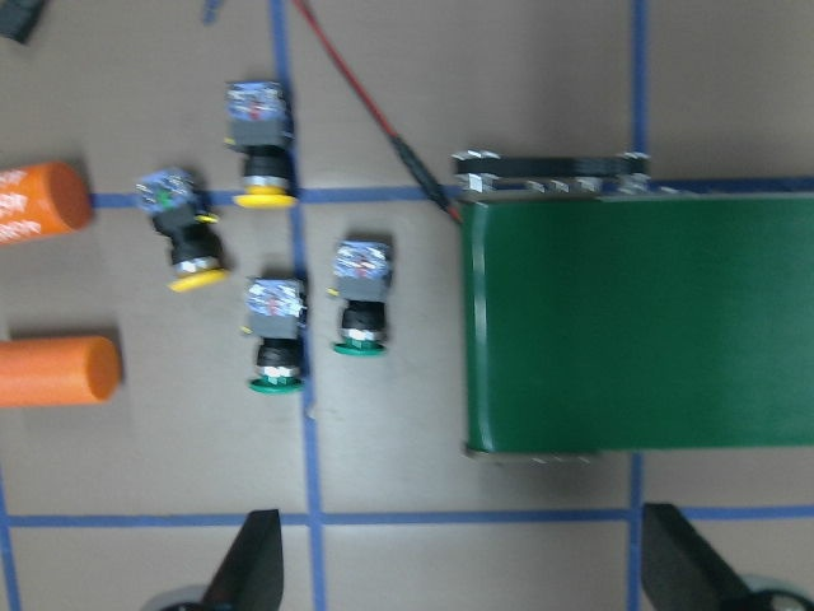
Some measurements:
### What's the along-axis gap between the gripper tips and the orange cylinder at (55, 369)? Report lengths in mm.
225

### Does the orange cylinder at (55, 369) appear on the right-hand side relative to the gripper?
no

